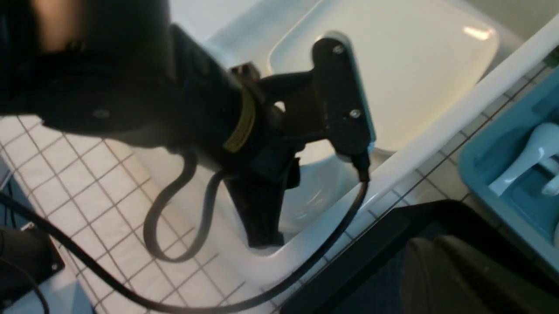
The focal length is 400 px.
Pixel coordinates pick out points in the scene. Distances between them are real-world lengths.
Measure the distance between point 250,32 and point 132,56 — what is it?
478 millimetres

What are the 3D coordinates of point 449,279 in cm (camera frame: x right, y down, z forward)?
(3.6, 2.6, 9.0)

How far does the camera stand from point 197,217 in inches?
14.08

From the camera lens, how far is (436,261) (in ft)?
0.313

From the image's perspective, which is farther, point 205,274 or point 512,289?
point 205,274

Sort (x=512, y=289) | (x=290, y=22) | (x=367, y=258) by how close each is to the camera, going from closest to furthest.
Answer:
1. (x=512, y=289)
2. (x=367, y=258)
3. (x=290, y=22)

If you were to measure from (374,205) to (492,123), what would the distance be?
0.156 m

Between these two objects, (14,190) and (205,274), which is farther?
(14,190)

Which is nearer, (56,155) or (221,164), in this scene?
(221,164)

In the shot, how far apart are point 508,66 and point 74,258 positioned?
535mm

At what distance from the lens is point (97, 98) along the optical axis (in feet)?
0.510

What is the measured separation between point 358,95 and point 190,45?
4.16 inches

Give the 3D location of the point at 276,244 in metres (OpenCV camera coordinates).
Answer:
(-0.008, 0.058, 0.288)

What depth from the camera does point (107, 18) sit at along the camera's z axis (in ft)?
0.477

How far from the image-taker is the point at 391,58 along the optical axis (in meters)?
0.521

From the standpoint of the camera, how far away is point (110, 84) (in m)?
0.150

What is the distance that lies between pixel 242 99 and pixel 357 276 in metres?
0.276

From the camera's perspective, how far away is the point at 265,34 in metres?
0.595

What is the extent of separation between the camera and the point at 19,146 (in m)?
0.571

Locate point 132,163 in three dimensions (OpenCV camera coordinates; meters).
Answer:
(-0.210, -0.001, 0.540)

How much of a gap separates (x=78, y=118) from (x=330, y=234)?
220 millimetres

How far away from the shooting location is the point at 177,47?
179mm

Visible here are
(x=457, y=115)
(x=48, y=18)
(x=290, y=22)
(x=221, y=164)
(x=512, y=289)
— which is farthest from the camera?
(x=290, y=22)
